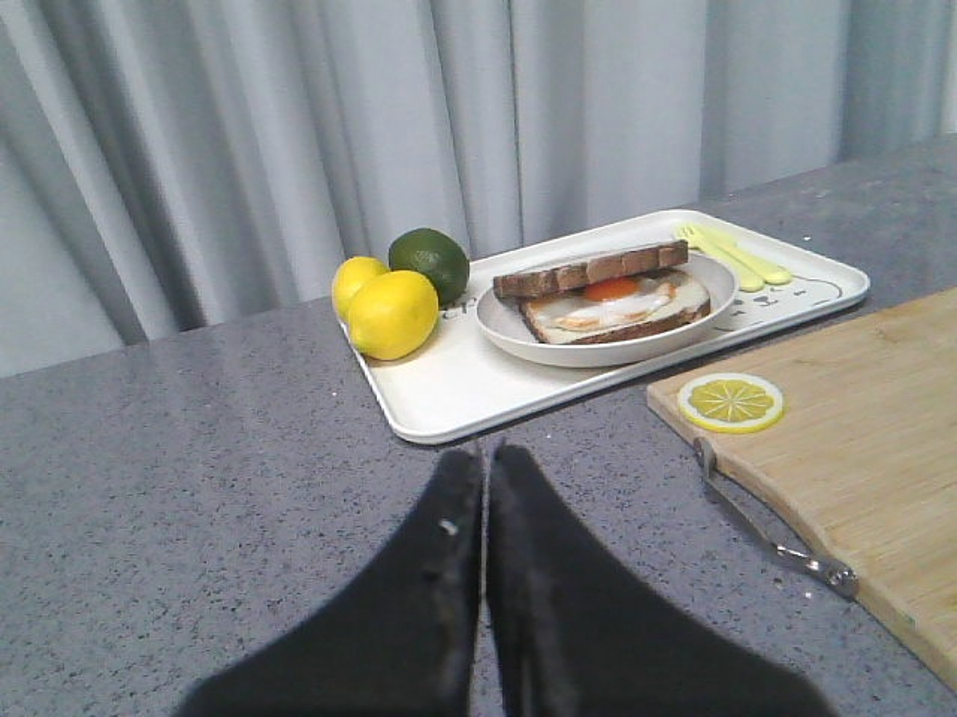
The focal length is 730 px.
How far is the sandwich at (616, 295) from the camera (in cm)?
55.3
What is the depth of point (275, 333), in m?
0.666
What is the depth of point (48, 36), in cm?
59.3
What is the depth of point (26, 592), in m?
0.405
